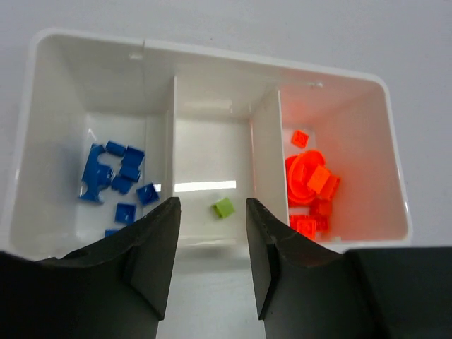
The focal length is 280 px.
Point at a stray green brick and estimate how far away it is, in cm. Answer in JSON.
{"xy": [223, 207], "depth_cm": 25.8}
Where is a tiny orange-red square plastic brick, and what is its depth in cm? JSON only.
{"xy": [320, 176], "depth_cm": 25.6}
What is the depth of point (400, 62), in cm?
38.4
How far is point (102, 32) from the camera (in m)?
0.276
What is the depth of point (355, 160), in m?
0.255
